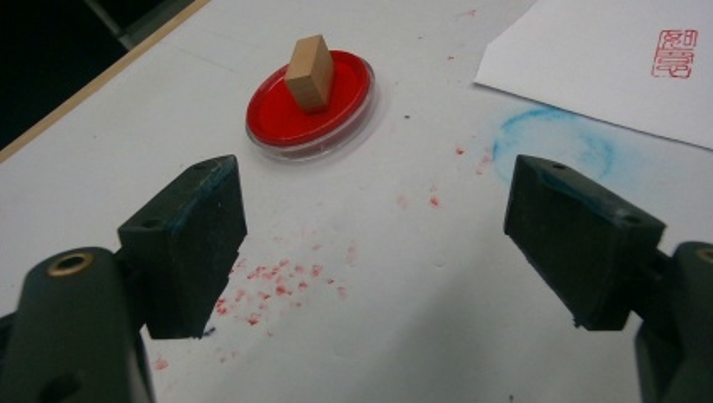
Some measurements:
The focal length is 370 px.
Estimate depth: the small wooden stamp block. Roughly 17.8 centimetres
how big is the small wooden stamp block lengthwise Roughly 3.9 centimetres
